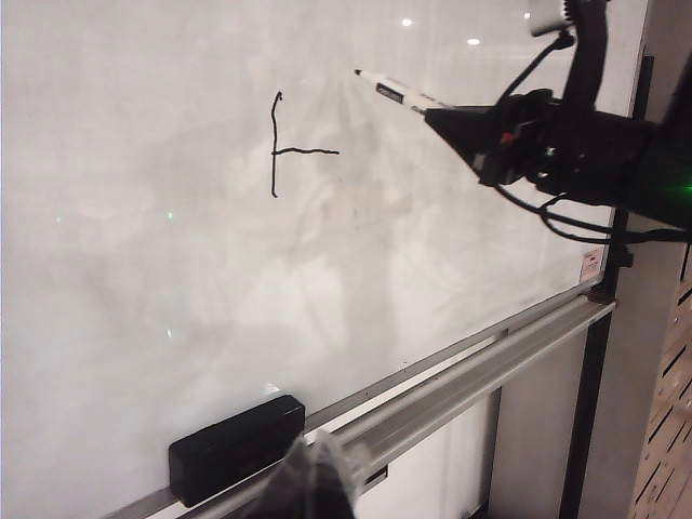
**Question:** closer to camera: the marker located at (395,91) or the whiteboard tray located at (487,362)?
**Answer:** The marker is closer to the camera.

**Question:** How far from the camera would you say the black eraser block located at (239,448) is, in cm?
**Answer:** The depth is 42.6 cm.

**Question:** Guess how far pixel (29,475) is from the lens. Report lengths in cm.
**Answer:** Pixel (29,475) sits about 33.4 cm away.

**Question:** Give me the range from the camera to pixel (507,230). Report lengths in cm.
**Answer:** The camera is 73.5 cm from pixel (507,230).

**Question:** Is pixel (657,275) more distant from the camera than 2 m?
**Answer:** no

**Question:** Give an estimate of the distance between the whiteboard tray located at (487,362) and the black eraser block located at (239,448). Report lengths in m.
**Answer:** I get 0.430 m.

